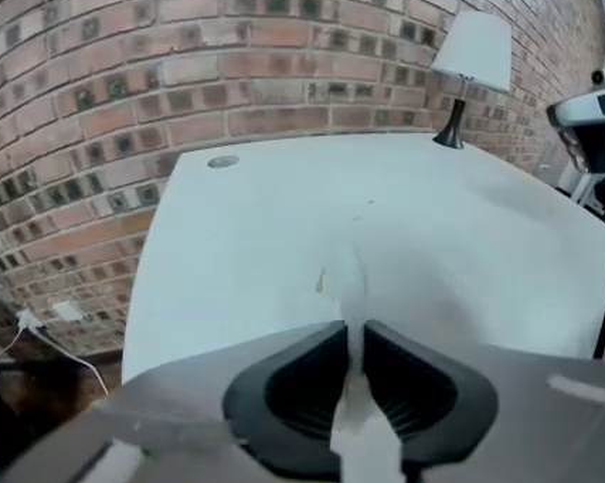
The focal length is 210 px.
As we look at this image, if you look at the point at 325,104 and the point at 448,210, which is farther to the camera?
the point at 325,104

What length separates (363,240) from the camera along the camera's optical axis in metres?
0.221

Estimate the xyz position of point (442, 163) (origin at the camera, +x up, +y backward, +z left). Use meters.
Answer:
(0.165, -0.376, -0.298)

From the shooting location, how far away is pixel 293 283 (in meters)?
0.187

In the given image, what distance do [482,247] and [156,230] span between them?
15.25 inches

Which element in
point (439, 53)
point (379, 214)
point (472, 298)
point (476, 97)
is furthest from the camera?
point (476, 97)

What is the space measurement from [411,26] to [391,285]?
62.2 centimetres

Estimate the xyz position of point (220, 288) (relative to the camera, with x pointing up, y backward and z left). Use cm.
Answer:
(-4.1, -18.6, 7.1)

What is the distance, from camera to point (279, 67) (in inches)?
14.31

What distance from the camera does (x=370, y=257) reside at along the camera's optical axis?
202 mm

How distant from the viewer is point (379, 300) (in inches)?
6.62

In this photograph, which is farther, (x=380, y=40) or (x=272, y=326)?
(x=380, y=40)

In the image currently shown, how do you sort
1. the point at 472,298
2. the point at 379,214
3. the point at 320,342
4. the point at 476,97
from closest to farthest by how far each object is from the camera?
the point at 320,342, the point at 472,298, the point at 379,214, the point at 476,97

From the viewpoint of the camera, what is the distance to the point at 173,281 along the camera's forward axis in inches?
7.56

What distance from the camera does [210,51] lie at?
31.2cm

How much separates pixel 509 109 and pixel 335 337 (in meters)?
1.207

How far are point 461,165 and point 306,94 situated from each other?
38.9 centimetres

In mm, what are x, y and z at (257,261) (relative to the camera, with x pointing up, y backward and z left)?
(-19, -206, 43)

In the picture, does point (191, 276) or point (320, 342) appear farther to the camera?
point (191, 276)

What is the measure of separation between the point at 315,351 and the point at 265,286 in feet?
0.348

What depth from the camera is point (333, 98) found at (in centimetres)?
43.5

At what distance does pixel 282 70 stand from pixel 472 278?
493mm

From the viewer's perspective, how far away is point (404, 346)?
0.255ft
